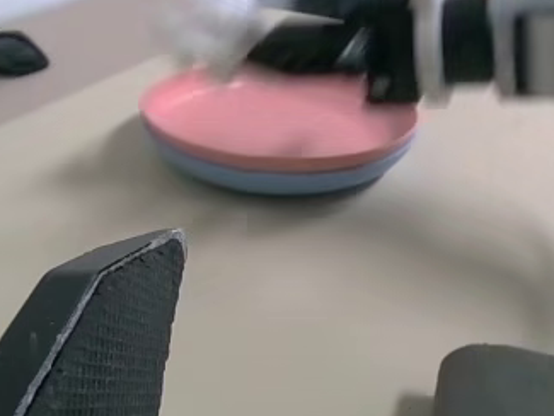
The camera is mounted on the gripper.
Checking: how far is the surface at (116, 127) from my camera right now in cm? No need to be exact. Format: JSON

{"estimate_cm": 51}

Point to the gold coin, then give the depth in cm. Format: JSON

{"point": null, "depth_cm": null}

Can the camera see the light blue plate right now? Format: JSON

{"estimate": true}

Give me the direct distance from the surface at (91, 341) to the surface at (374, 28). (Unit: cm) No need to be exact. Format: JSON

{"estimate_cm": 32}

